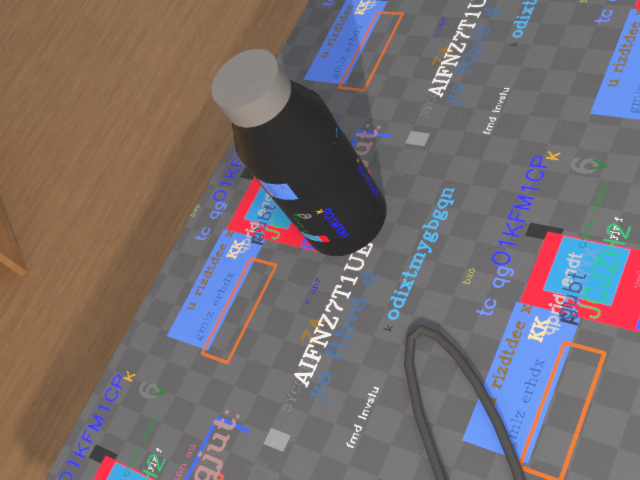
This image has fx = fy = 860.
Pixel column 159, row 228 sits 163.8 centimetres from the camera.
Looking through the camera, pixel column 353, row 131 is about 46.1 centimetres away.
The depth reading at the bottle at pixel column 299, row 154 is 36.0 centimetres.
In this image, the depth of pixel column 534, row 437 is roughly 34.2 centimetres.
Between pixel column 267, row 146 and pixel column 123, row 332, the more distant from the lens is pixel column 123, row 332.
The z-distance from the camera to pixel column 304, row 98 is 36.0 centimetres.
